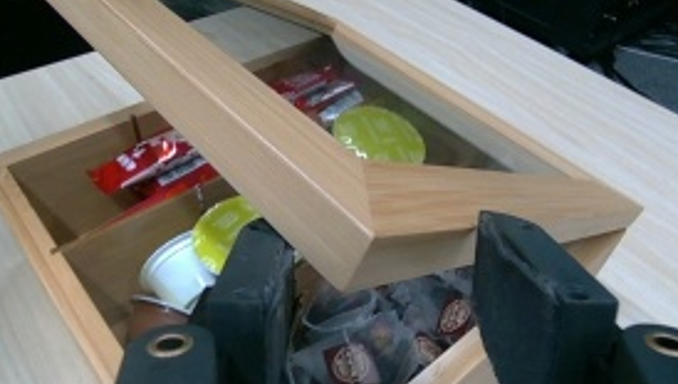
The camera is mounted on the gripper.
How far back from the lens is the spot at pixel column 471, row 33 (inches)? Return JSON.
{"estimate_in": 21.8}
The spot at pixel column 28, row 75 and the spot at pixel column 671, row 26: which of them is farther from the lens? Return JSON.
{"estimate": "spot at pixel column 671, row 26"}
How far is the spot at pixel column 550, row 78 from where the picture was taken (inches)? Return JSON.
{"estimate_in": 19.9}
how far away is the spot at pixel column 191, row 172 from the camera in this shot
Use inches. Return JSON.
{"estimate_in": 11.0}
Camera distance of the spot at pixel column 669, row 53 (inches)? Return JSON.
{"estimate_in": 75.4}
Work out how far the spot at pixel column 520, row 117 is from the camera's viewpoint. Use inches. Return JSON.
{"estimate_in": 17.8}
